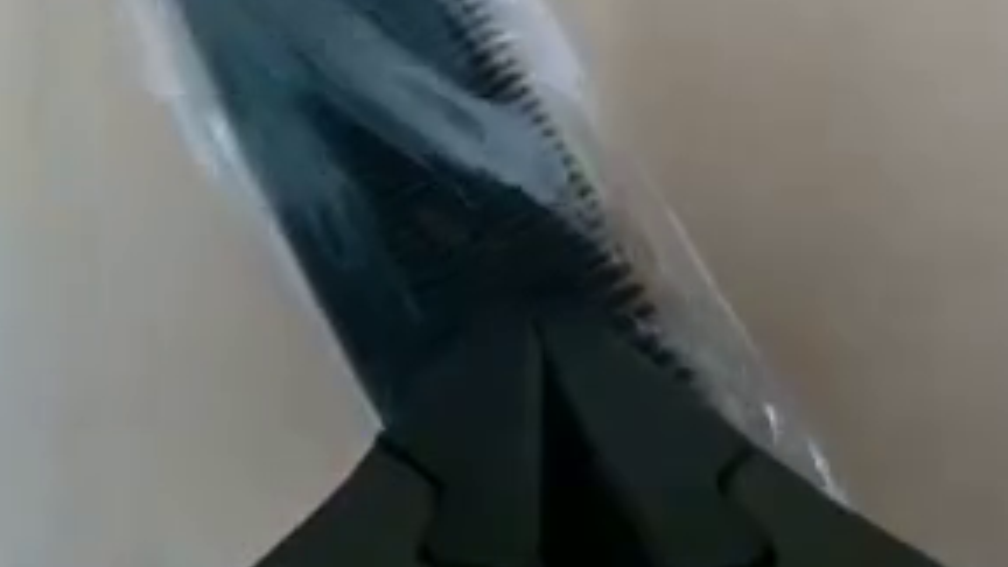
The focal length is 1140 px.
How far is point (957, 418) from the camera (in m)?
0.107
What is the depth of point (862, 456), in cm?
10.9
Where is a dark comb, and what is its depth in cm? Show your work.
Position in the image: (418, 176)
Edges: (250, 169), (503, 32)
Size in pixels = √((503 − 250)² + (169 − 32)²) = 288 px
Physical size ≈ 3.0 cm
Distance from the camera = focal length × physical size ÷ size in pixels = 1140 × 3.0 ÷ 288 = 11.9 cm
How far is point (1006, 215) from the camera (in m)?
0.105
